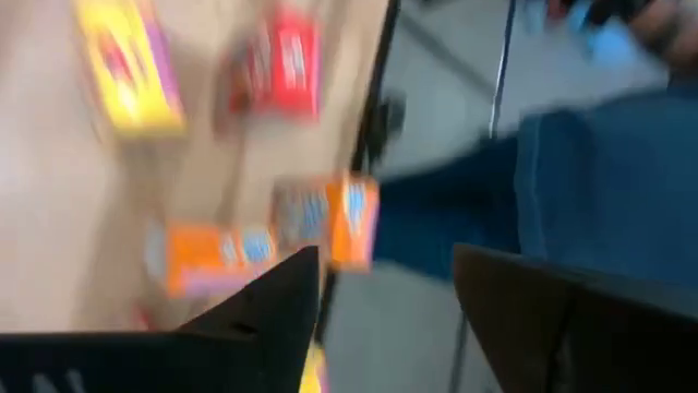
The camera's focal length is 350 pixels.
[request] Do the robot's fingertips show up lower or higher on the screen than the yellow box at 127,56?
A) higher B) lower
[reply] B
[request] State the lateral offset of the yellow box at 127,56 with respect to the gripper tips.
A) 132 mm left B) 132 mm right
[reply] A
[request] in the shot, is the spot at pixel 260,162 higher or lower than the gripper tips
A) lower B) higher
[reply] B
